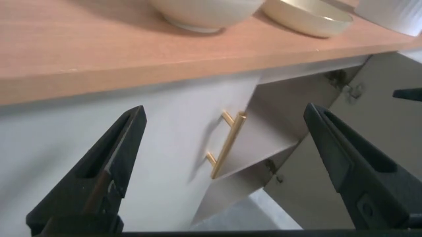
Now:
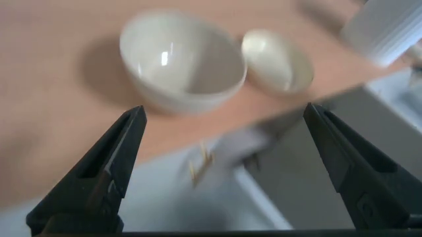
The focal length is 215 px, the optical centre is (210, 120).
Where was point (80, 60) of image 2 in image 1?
out of view
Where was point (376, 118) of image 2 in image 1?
[421, 87]
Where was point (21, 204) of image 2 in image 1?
out of view
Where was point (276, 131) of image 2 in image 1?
[299, 133]
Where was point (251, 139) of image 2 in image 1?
[273, 142]
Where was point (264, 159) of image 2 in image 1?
[289, 169]
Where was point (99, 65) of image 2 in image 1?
out of view
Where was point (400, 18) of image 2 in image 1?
out of view
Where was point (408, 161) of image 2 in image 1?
out of view
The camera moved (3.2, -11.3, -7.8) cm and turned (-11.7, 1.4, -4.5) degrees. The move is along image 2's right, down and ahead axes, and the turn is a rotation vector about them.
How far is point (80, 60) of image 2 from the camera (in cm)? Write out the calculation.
Match in image 1: out of view, so can't triangulate
Depth ≈ 23.4 cm
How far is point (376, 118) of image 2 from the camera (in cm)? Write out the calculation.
Match in image 1: (421, 87)
Lens distortion: small
With the camera's turn undone = (421, 87) rotated by (11.7, -1.4, 4.5) degrees = (424, 59)
Parallax in y = 59 - 118 = -59 px
Pixels from centre = 59 - 120 = -61 px
Depth = (focal length * move down - pixels from centre * move ahead) / parallax = (215 * (-11.3) - (-61) * (-7.8)) / (-59) = (-2429.5 - 475.8) / (-59) = -2905.3 / (-59) = 49.2 cm
